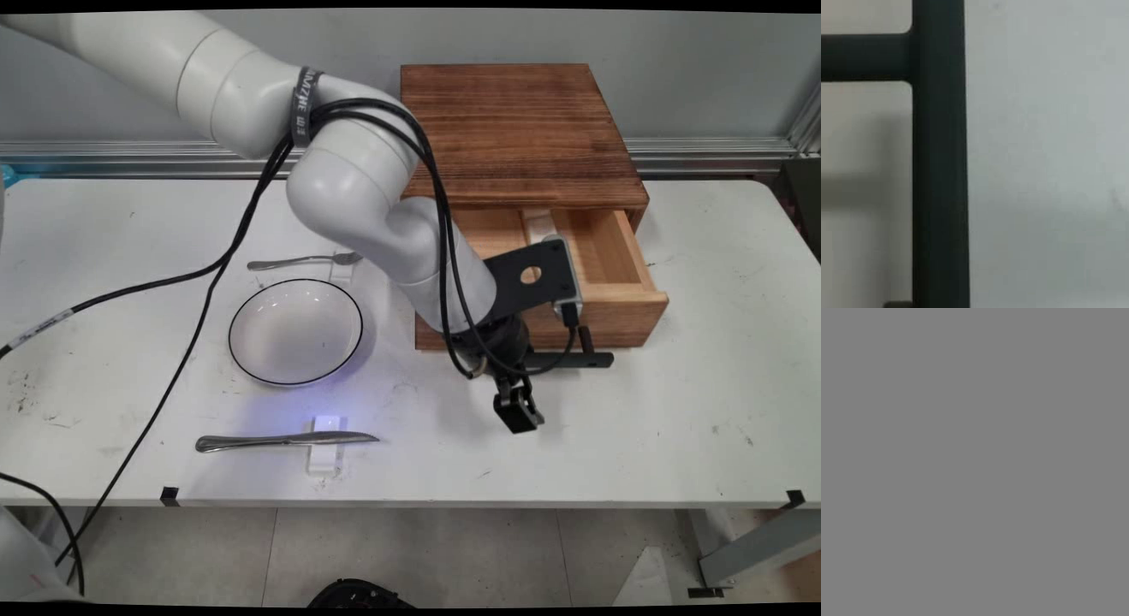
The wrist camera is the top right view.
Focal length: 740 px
Estimate the real-world distance between pixel 1032,94 and pixel 882,105. Answer in a sentence.
The real-world distance between pixel 1032,94 and pixel 882,105 is approximately 5.6cm.
Tell me how far into the scene pixel 1020,123 sits, measured from the camera. Answer in a sentence.
Pixel 1020,123 has a depth from the camera of 27.5cm.
How far apart, point to point, are pixel 828,284 and pixel 848,70? Answer in a sentence.
Measured point to point, pixel 828,284 and pixel 848,70 are 10.2cm apart.
How far does pixel 828,284 lie from the point of view of this shot? Answer in a sentence.
The depth of pixel 828,284 is 25.8cm.
